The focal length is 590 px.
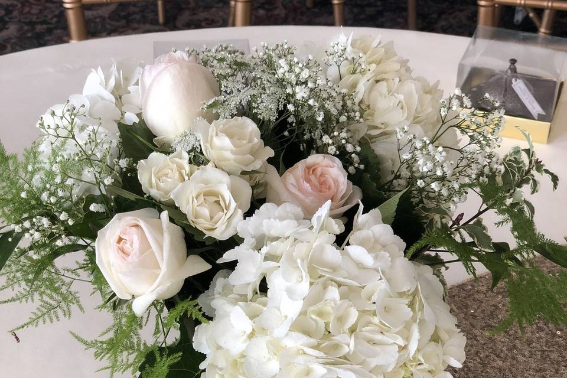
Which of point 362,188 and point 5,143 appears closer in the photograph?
point 362,188

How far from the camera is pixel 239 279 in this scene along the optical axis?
497 mm

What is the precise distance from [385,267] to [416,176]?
0.18 m

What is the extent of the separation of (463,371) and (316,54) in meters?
0.48

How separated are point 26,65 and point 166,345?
2.95 ft

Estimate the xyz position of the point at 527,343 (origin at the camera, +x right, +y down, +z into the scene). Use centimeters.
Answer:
(36, 23, 86)

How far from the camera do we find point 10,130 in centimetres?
113

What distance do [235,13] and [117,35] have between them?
5.75ft

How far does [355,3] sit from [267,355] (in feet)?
11.1

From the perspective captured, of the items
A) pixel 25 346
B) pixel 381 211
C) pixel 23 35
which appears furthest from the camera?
pixel 23 35

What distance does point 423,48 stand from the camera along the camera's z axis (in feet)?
4.52

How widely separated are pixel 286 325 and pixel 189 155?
20 cm

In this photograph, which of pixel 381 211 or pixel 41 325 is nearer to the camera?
pixel 381 211

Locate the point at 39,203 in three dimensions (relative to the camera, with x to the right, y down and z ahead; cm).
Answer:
(-24, 1, 58)

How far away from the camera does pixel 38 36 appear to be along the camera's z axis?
10.3 feet

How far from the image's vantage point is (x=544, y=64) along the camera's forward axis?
4.10 feet

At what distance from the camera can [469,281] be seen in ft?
3.12

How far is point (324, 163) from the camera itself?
58cm

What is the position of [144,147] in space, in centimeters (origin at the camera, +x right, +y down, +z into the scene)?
(-15, -4, 63)

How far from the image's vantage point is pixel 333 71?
0.74 m

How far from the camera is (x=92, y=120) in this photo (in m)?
0.65

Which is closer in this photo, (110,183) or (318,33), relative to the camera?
(110,183)

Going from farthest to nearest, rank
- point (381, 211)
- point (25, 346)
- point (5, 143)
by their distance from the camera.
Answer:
1. point (5, 143)
2. point (25, 346)
3. point (381, 211)
